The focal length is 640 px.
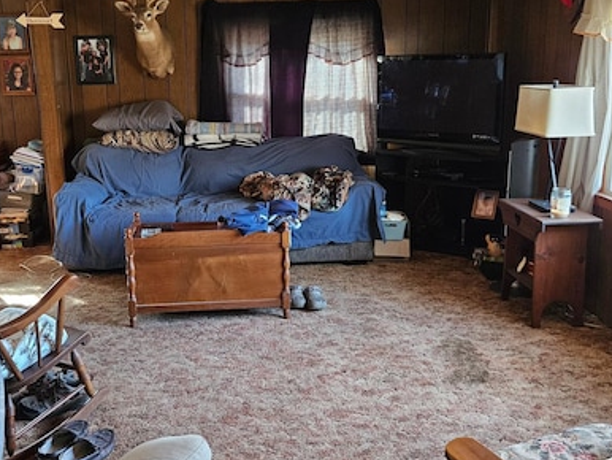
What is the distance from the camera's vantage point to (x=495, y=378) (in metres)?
3.04

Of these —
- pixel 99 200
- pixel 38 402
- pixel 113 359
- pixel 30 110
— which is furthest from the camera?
pixel 30 110

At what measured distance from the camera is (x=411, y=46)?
214 inches

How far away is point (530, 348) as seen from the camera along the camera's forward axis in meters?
3.36

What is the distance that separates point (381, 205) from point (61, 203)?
2.23 metres

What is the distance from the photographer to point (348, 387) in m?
2.95

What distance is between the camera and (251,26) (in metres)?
5.29

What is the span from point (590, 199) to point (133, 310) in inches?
103

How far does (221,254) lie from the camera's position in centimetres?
359

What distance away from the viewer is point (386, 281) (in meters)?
4.37

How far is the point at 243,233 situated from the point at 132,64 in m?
2.56

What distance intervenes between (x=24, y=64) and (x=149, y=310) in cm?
291

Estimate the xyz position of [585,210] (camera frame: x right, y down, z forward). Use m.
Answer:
(1.56, -0.11, 3.67)

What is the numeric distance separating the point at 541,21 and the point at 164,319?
10.3 ft

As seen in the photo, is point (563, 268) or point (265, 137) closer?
point (563, 268)

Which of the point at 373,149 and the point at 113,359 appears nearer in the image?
the point at 113,359

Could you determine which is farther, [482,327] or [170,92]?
[170,92]

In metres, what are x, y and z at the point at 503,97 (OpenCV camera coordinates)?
(1.42, -0.96, 4.70)

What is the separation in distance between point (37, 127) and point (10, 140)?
10.5 inches

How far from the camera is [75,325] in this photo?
141 inches

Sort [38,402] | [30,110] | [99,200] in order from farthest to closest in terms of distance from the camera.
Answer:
[30,110] > [99,200] > [38,402]

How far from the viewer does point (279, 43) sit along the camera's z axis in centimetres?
531

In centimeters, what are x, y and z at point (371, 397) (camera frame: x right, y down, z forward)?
(28, 73, 286)
